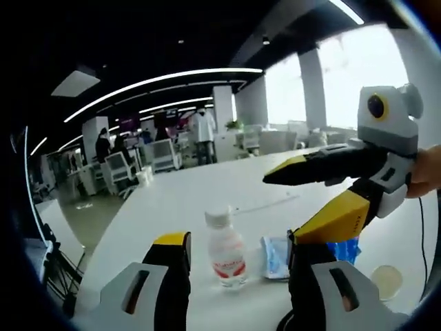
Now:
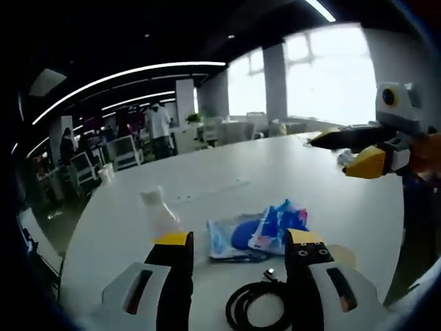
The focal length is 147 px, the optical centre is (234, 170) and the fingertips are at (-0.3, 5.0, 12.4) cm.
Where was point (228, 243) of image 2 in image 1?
[283, 262]
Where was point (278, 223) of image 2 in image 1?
[336, 244]
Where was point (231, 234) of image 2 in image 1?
[285, 252]
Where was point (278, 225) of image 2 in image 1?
[337, 248]
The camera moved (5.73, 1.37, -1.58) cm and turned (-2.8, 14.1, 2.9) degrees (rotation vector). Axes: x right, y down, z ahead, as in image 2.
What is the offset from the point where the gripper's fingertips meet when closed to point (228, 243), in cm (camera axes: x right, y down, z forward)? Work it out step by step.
Same point in image 1: (283, 262)
Lens distortion: too large to triangulate
Depth ≈ 28.3 cm
Right of the camera ≈ -1.4 cm
Down from the camera ≈ 15.3 cm
From the fingertips = (right, down, depth) - fingertips = (-1.4, 15.3, 28.3) - (-0.3, 5.0, 12.4) = (-1.1, 10.3, 15.9) cm
Between the fingers? no
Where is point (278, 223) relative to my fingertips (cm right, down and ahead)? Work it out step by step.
Same point in image 1: (336, 244)
Lens distortion: too large to triangulate
Depth ≈ 26.8 cm
Right of the camera ≈ 8.6 cm
Down from the camera ≈ 10.5 cm
From the fingertips = (right, down, depth) - fingertips = (8.6, 10.5, 26.8) - (-0.3, 5.0, 12.4) = (8.9, 5.5, 14.4) cm
Between the fingers? no
